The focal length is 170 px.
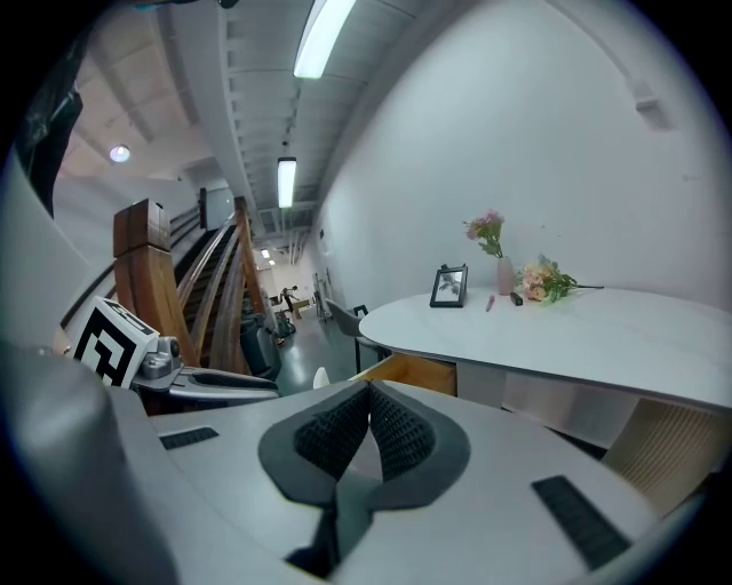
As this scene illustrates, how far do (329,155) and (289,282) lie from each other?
319.5 centimetres

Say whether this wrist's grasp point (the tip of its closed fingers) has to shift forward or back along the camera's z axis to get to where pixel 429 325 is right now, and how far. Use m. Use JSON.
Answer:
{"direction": "forward", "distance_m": 0.341}

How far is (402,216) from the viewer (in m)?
1.162

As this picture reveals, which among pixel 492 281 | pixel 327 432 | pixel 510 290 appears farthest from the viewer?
pixel 492 281

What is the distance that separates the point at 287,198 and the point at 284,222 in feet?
4.341

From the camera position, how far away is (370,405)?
100 mm

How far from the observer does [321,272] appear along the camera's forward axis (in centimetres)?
395.8

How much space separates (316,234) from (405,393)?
3996 mm

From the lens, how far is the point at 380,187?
1.291 metres

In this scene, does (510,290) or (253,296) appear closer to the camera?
(510,290)

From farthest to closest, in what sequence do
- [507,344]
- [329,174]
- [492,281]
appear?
[329,174] → [492,281] → [507,344]

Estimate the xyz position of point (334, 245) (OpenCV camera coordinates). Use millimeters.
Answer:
(-535, -790, 2700)

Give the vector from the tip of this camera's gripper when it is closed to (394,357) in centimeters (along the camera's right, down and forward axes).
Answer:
(9.8, 16.6, 47.0)

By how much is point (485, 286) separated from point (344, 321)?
0.854 meters

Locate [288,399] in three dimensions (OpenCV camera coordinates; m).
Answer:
(-0.043, 0.057, 0.081)

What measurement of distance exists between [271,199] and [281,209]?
279mm

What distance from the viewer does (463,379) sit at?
384mm

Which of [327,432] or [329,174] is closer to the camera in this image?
[327,432]

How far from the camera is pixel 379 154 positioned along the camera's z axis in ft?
3.851

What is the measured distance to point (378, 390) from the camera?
9.7 centimetres

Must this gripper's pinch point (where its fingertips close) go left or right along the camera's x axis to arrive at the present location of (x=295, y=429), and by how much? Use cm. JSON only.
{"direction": "left", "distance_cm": 2.2}

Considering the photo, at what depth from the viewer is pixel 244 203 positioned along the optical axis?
6.856 ft

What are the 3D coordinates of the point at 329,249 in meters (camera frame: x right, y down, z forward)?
(-0.671, -0.790, 2.979)

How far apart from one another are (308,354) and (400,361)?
2058mm

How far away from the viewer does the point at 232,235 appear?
5.239ft

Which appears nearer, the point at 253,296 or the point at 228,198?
the point at 253,296

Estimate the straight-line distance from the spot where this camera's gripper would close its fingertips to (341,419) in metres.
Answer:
0.031
